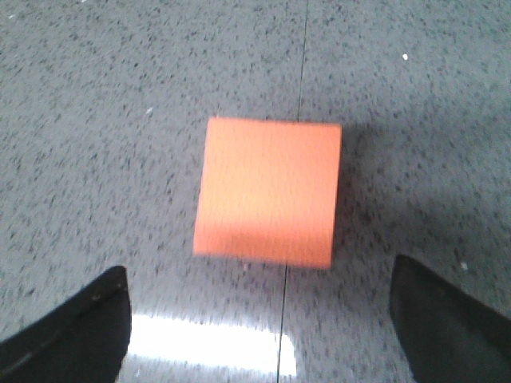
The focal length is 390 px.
the orange cube span across (meters) ... 0.061
depth reading for the orange cube (meters) ... 0.172
